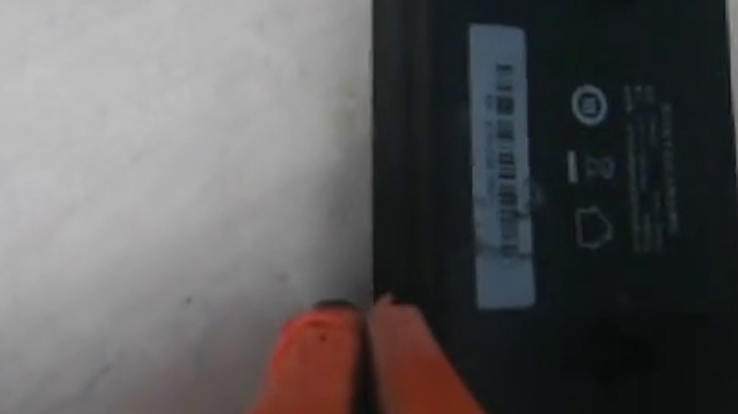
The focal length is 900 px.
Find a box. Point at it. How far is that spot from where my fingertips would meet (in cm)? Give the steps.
Where the fingertips would meet: pixel (369, 366), depth ≈ 12.0 cm
Box: pixel (563, 156), depth ≈ 12.8 cm
Forward = object depth - fingertip depth = 12.8 - 12.0 = 0.8 cm
Right of the fingertips ≈ 2.8 cm
Down from the fingertips ≈ -2.8 cm
Straight-line distance = √(forward² + right² + down²) = √(0.8² + 2.8² + (-2.8)²) = 4.0 cm
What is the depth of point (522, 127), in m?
0.127
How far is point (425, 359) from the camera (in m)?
0.097
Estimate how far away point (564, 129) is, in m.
0.129
